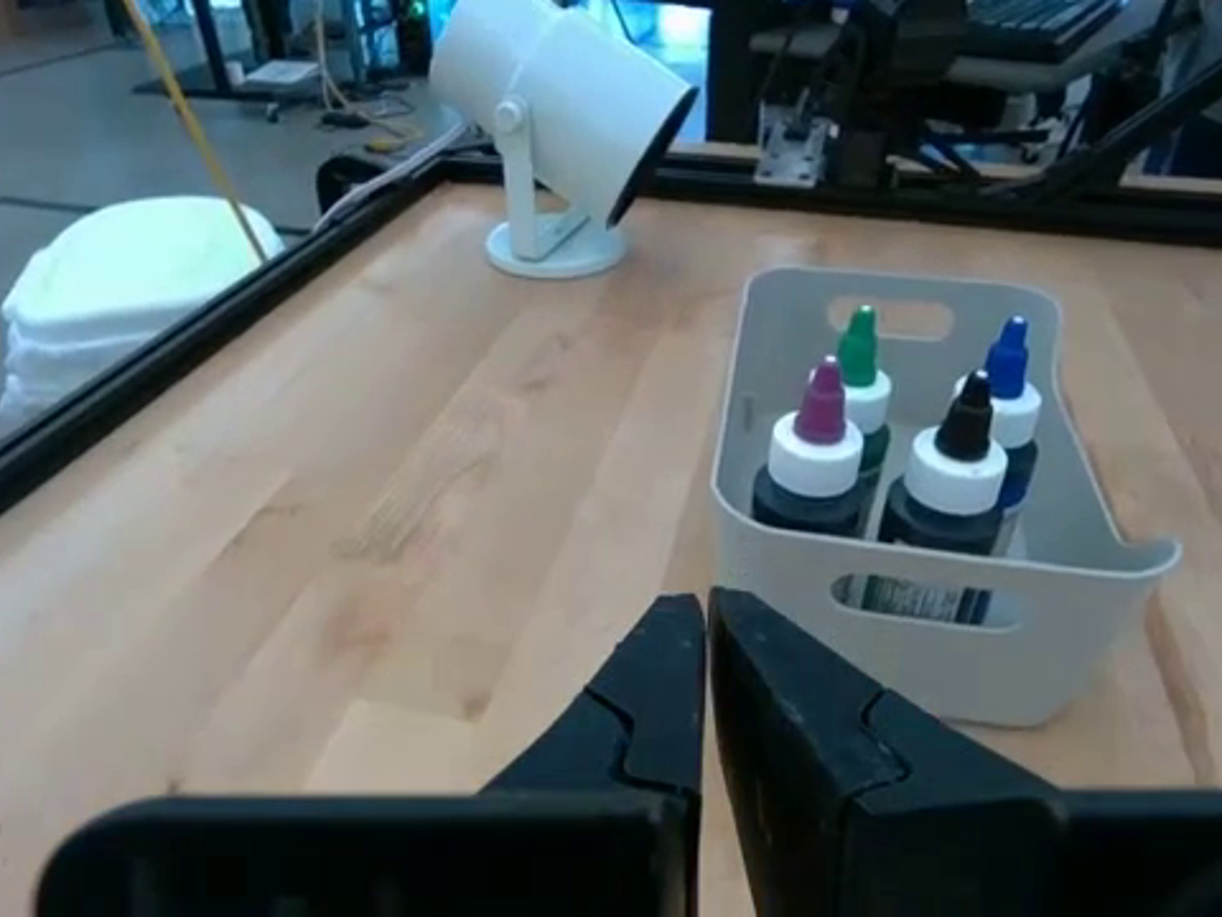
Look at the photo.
Input: Suppose the picture is spun 180°: on which side of the bottle seen at 803,500 does the blue cap seen at 1006,355 land, left or right?
Options: left | right
Output: left
Input: If I pad the canvas so the white cap seen at 955,485 ends up centred, which side needs no padding, left or right?
Options: right | left
Output: left
Input: Which way should the camera pan to bring the bottle seen at 803,500 to the centre of the view, left or right?
Options: right | left
Output: right
Input: To set a cup down right next to the white cap seen at 955,485, which side of the image should it go on, left or right?
Options: left | right
Output: right
